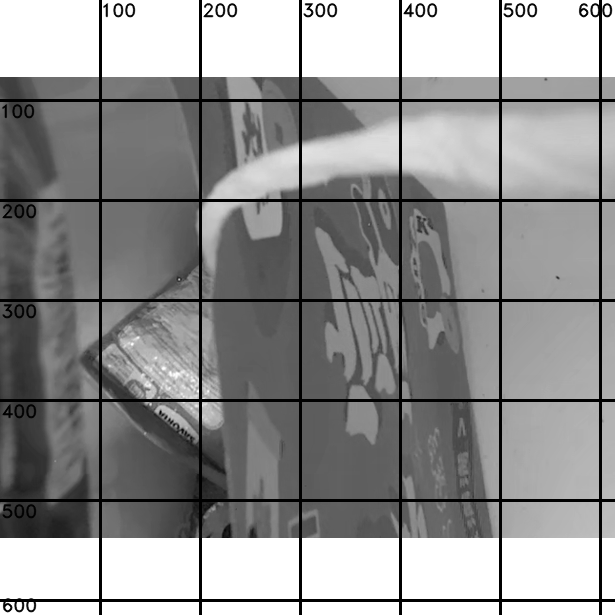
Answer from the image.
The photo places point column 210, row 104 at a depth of 10.7 cm.
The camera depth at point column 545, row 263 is 34.9 cm.
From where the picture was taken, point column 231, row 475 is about 9.1 cm away.
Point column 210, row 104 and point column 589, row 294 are 28.3 cm apart.
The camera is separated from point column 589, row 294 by 34.2 cm.
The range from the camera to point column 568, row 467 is 33.8 cm.
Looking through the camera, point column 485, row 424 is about 34.9 cm away.
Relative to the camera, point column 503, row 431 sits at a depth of 34.6 cm.
